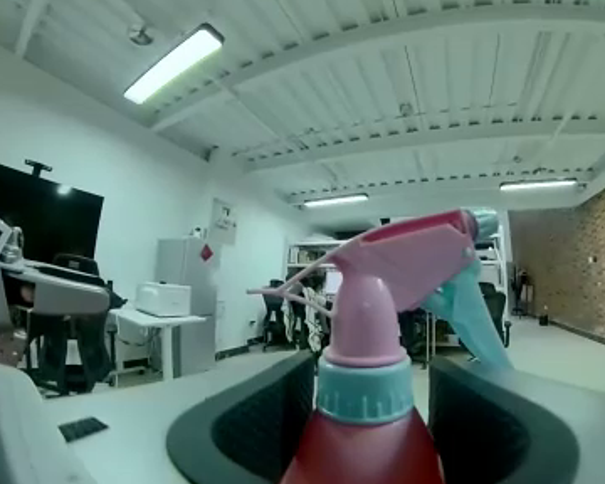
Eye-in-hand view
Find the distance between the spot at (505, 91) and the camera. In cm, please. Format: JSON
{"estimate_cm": 156.7}
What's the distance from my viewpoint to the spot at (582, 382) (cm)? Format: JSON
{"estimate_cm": 127.0}
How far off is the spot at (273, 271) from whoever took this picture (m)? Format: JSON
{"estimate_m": 4.162}
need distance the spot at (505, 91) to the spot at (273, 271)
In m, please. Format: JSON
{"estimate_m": 3.867}
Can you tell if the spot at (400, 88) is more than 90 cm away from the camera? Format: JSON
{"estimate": true}
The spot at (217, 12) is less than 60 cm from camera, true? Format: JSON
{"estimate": false}
